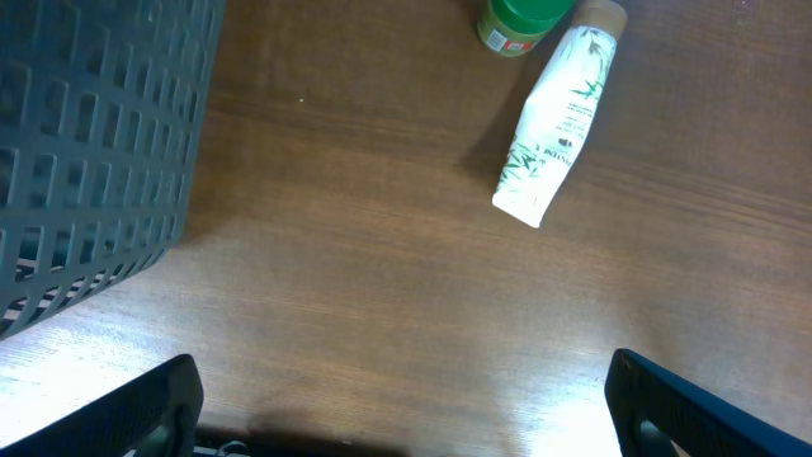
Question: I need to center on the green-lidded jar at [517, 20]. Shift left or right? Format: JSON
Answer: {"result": "right"}

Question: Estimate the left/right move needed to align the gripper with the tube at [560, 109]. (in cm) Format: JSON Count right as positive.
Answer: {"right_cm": 14.4}

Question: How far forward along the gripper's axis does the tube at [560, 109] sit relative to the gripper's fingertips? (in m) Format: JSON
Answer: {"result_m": 0.329}

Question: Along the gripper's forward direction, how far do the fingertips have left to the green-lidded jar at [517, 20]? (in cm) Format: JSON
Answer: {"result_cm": 31.5}

